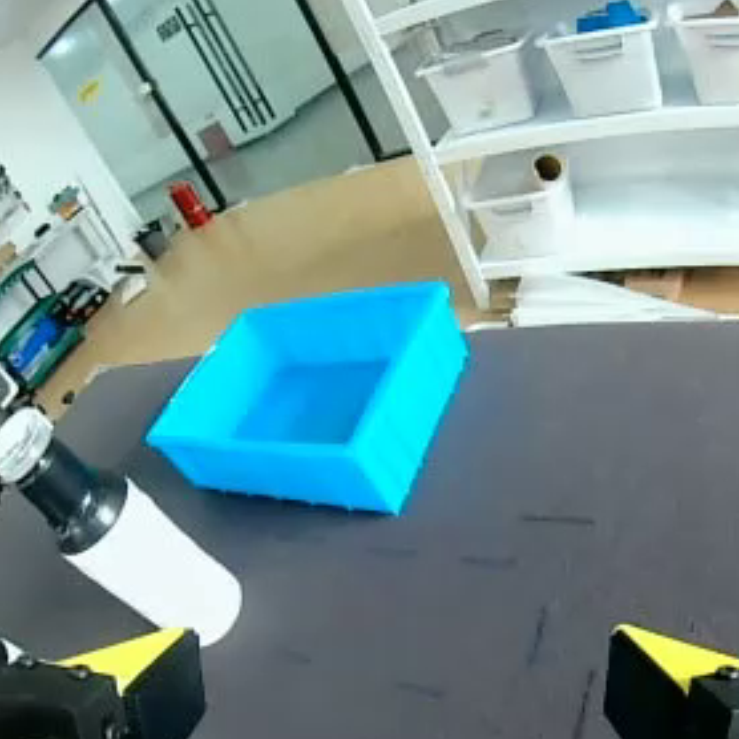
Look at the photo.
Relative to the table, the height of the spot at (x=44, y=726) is 9.3 inches.
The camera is 11.1 inches above the table.
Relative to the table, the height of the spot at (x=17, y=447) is 7.6 inches.
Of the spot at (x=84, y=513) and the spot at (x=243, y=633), the spot at (x=84, y=513) is higher.
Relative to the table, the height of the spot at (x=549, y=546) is 0.0 inches.
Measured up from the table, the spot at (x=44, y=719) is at 9.3 inches.
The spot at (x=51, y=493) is 6.4 inches above the table.
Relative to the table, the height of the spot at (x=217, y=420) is 1.2 inches.
